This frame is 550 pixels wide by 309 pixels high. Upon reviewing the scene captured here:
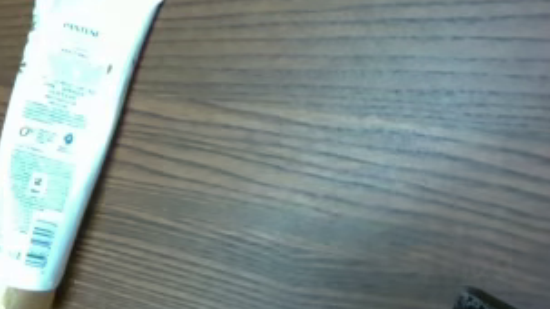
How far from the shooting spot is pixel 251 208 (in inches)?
12.98

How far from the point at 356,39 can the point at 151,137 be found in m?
0.128

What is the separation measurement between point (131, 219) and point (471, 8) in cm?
21.5

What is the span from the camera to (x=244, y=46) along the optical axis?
335 millimetres

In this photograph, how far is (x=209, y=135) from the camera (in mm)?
336

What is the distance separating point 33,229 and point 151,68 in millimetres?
116

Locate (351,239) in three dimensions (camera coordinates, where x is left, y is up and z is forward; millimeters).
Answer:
(-37, -43, 320)

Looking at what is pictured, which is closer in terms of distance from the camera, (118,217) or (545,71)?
(545,71)

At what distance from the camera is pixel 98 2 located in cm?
32.9

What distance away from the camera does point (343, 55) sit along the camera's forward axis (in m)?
0.324

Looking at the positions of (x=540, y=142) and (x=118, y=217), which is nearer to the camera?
(x=540, y=142)

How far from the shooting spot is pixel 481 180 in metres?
0.310

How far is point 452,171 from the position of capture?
0.313 meters

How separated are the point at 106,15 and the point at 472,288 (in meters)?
0.239

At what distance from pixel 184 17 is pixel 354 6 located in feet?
0.318

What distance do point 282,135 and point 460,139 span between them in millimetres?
87

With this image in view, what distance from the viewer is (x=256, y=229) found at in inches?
12.95

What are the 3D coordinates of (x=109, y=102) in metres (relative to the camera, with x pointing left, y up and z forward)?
(0.096, 0.030, 0.331)

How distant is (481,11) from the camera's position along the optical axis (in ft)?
1.028

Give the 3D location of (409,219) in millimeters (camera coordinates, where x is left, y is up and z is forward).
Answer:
(-64, -31, 315)

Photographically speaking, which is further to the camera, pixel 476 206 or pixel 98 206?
pixel 98 206
